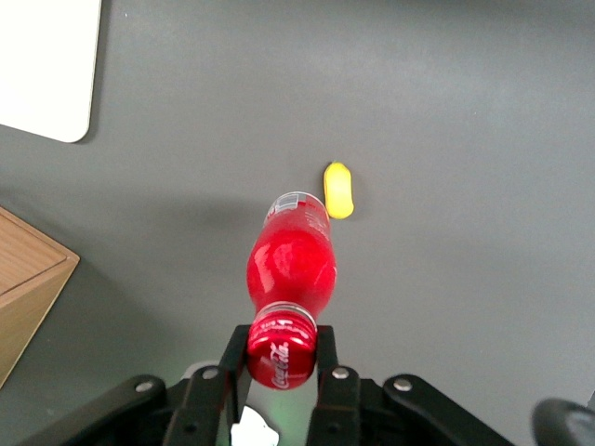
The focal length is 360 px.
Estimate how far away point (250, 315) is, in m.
0.636
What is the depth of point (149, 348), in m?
0.659
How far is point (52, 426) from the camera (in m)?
0.088
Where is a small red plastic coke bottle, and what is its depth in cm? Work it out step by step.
Pixel: (292, 267)
Endpoints: (248, 290), (332, 290)
Apparent span = 332 − 248 = 84 px
True span ≈ 4.3 cm
Distance = focal length × true span ÷ apparent span = 360 × 4.3 ÷ 84 = 18.4 cm
